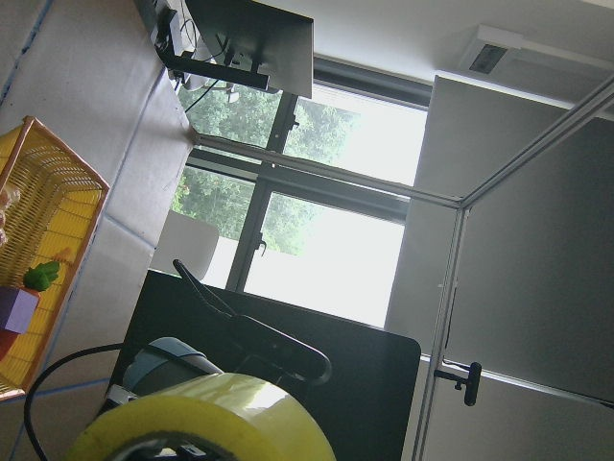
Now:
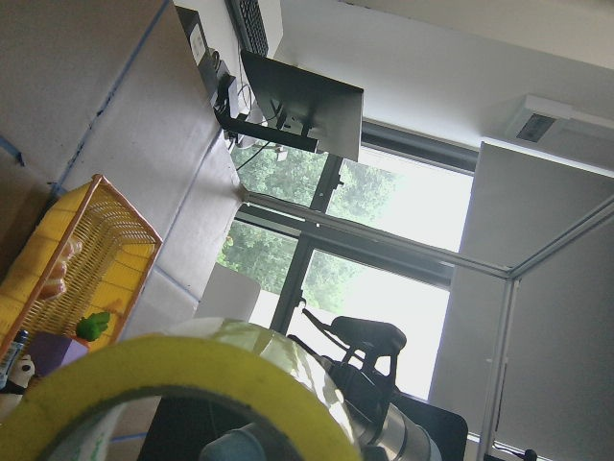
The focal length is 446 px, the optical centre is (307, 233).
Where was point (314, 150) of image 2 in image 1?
[265, 87]
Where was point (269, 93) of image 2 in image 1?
[214, 27]
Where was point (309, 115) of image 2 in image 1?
[258, 50]
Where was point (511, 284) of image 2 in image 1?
[462, 214]
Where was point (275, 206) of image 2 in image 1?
[229, 148]
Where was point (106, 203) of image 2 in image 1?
[42, 147]
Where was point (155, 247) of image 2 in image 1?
[102, 193]
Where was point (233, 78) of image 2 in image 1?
[174, 12]
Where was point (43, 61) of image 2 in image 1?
out of view
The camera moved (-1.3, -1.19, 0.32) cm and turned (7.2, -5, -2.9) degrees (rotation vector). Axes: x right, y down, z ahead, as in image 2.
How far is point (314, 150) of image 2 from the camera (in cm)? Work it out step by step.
Match in image 1: (265, 87)
Lens distortion: small
Without the rotation = (265, 87) rotated by (-7.2, 5, 2.9) degrees = (311, 146)
Parallax in y = 146 - 150 = -4 px, too small to triangulate
Depth: about 134.2 cm
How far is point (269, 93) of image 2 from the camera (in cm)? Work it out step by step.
Match in image 1: (214, 27)
Lens distortion: small
Without the rotation = (214, 27) rotated by (-7.2, 5, 2.9) degrees = (266, 91)
Parallax in x = 266 - 269 = -3 px, too small to triangulate
Depth: about 124.2 cm
